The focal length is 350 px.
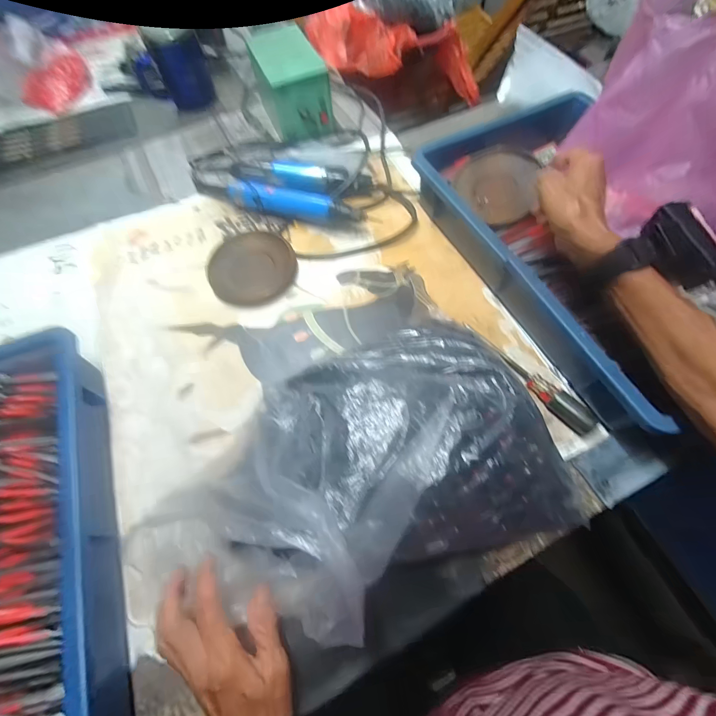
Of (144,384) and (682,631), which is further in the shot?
(682,631)

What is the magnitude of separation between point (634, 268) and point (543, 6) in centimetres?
96.6

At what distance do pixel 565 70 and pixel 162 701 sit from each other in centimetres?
90.5

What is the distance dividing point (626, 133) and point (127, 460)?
62.7 cm

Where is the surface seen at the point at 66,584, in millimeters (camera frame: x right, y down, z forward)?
(-218, 169, 260)

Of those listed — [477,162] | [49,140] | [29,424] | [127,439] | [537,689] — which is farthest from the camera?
[49,140]

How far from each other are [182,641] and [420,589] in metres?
0.189

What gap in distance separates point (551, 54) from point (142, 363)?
2.445 feet

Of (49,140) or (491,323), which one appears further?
(49,140)

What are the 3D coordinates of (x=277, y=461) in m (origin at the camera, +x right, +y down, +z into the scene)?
(-0.063, 0.082, 0.275)

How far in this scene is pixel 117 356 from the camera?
1.422ft

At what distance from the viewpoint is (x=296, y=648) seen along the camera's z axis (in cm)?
30.1

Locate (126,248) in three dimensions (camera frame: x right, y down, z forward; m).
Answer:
(-0.333, -0.158, 0.501)

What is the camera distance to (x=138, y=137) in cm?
63.3

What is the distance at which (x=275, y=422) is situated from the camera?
31.9 cm

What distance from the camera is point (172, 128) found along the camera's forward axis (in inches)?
25.42

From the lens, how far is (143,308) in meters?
0.464

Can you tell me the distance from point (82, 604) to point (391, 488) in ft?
0.800

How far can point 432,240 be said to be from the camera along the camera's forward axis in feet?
1.612

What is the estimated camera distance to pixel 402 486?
0.269 metres

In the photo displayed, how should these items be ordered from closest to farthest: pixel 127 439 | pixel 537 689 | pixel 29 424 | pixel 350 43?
pixel 537 689, pixel 29 424, pixel 127 439, pixel 350 43

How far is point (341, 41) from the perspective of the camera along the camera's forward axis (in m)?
0.667

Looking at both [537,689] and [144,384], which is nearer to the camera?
[537,689]
